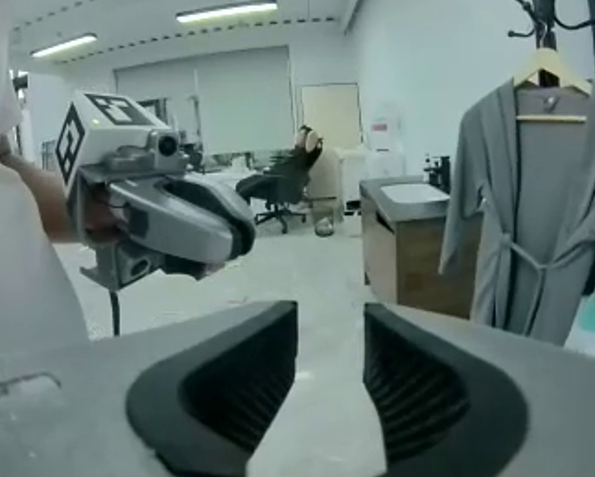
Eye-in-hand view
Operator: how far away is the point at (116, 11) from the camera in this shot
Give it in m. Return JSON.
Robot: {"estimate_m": 2.48}
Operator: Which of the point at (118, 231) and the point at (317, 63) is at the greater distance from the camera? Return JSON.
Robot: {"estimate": "point at (317, 63)"}
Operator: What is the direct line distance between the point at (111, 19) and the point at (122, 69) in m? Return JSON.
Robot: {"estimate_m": 1.55}
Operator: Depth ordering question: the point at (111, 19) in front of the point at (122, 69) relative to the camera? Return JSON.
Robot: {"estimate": true}
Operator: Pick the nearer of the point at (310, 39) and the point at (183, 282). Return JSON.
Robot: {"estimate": "point at (183, 282)"}
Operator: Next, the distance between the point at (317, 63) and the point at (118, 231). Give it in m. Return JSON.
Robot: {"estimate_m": 4.51}
